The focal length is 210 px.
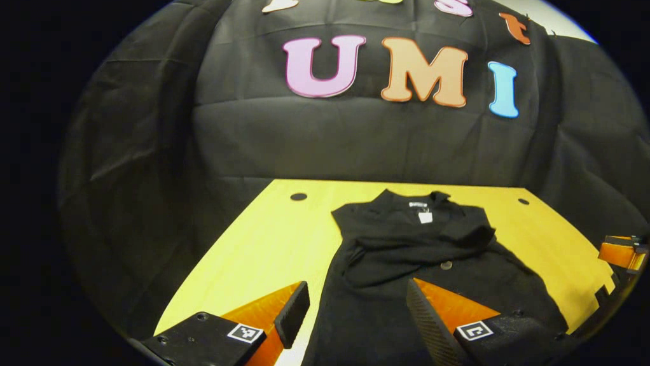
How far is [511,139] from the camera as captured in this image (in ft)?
1.790

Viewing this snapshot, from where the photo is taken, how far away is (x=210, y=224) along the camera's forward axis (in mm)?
835

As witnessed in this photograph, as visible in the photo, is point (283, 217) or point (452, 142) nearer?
point (283, 217)

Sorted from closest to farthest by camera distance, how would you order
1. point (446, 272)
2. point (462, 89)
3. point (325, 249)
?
point (446, 272)
point (325, 249)
point (462, 89)

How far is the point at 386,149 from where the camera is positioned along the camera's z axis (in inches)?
27.31

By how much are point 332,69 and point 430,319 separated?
2.521 feet

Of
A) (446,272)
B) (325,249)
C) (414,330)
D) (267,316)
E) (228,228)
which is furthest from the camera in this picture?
(228,228)

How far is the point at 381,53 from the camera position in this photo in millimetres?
551

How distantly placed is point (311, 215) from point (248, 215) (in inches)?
6.55

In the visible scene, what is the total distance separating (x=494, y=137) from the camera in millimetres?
570

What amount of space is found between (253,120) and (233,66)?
0.316m

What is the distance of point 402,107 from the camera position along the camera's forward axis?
621mm

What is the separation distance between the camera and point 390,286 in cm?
26.0

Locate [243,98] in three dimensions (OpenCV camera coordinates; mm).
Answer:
(-335, -377, 696)

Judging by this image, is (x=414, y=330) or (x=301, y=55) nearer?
(x=414, y=330)

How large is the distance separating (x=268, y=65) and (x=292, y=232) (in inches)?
27.31

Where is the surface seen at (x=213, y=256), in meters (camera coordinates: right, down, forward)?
(-0.231, 0.161, 0.335)

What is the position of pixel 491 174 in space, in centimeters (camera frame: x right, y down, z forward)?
(68.7, -5.3, 62.7)

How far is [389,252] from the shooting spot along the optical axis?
31.1cm

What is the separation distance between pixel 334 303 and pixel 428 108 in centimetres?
70.9

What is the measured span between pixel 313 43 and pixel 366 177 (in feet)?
2.070

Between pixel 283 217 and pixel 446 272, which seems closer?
pixel 446 272

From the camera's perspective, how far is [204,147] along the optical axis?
2.523 feet
